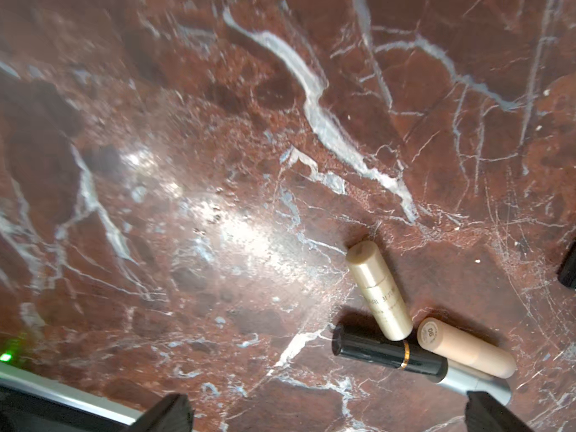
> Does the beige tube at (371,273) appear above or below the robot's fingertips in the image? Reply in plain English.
The beige tube at (371,273) appears above the robot's fingertips in the image.
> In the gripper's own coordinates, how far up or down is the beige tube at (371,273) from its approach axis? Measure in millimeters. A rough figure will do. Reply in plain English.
Offset is 7 millimetres up.
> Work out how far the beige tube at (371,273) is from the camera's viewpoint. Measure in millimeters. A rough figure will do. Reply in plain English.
It's 153 millimetres away.
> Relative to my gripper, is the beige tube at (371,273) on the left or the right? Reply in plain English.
That's right.
